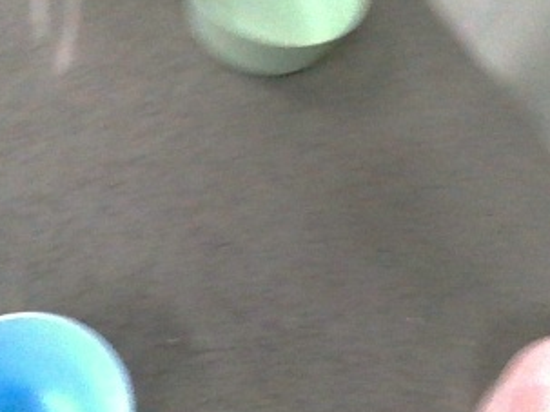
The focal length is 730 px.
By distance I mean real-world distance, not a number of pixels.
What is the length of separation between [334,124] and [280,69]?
0.050 metres

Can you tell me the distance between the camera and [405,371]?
1.360 ft

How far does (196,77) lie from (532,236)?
0.246 m

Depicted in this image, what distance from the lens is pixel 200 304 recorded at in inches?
15.61

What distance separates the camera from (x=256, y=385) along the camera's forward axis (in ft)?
1.257

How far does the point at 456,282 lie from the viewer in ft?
1.495

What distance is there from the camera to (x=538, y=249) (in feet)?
1.605

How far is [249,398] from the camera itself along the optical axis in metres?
0.378

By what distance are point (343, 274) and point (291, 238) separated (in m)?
0.038

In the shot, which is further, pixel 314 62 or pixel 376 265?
pixel 314 62

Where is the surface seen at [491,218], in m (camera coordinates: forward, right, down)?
(0.489, 0.143, 0.009)

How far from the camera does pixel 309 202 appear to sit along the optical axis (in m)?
0.452

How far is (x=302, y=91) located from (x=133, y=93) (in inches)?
4.48

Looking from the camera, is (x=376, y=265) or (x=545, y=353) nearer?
(x=545, y=353)

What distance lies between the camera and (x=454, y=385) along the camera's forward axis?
1.375 feet

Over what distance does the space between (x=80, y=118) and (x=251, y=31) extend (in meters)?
0.134

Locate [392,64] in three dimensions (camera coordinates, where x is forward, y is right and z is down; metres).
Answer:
(0.531, 0.083, -0.100)

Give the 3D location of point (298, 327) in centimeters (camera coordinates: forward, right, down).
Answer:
(40.8, 1.3, 6.9)

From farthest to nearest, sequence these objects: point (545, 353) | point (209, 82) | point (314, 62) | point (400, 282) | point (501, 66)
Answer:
point (501, 66), point (314, 62), point (209, 82), point (400, 282), point (545, 353)

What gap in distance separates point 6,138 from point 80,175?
47 mm

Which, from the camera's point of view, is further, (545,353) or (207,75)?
(207,75)

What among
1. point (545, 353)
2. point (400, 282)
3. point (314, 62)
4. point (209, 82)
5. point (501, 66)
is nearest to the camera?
point (545, 353)

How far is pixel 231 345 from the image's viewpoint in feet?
1.279
